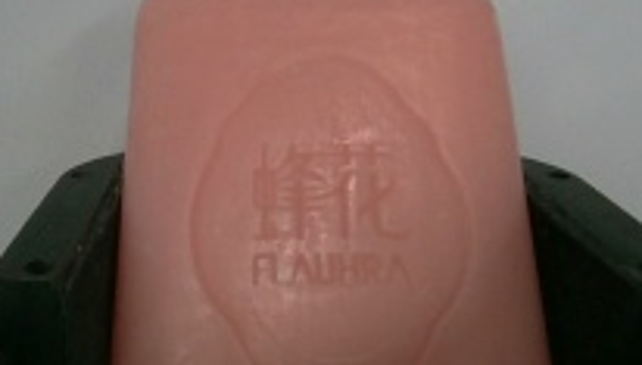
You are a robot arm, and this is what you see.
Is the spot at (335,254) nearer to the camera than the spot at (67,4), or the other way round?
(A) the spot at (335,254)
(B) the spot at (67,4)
(A)
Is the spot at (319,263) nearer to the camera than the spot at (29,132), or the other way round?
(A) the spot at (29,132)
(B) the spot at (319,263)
(B)
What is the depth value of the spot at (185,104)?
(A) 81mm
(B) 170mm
(A)
